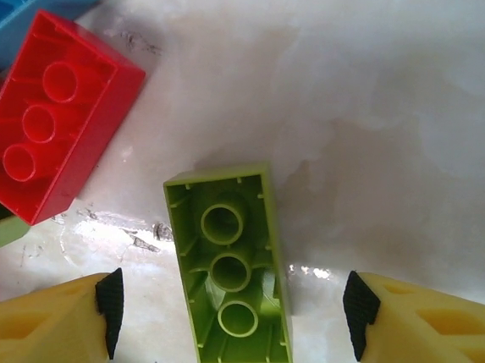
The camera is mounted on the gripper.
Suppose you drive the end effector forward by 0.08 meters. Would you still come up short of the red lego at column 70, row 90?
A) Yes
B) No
B
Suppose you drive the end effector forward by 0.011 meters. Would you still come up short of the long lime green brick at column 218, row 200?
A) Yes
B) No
A
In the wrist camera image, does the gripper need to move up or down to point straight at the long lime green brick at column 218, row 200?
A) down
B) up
B
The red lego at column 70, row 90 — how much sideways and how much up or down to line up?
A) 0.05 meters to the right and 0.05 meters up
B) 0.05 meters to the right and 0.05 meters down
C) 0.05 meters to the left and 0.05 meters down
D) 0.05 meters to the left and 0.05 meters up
D
